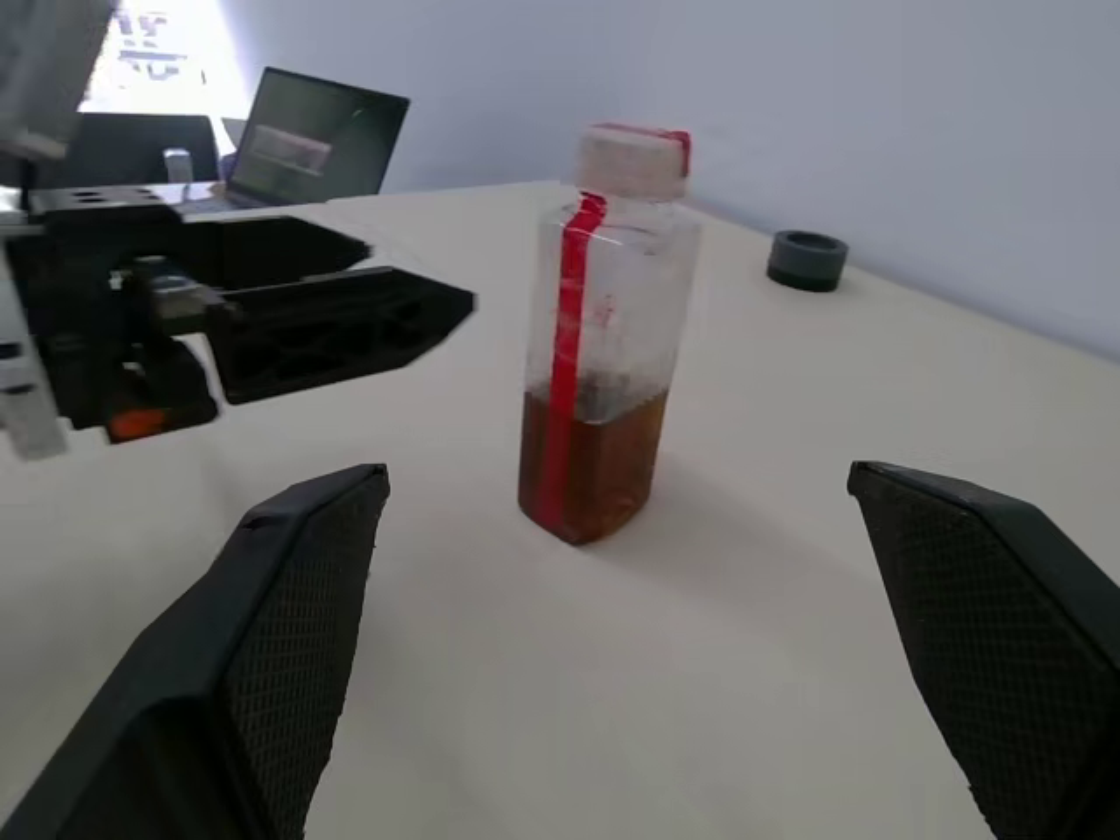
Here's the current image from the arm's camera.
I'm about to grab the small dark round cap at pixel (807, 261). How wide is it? approx. 5.8 centimetres
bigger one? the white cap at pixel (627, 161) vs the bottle the bottle
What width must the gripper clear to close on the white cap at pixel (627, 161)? approx. 2.1 centimetres
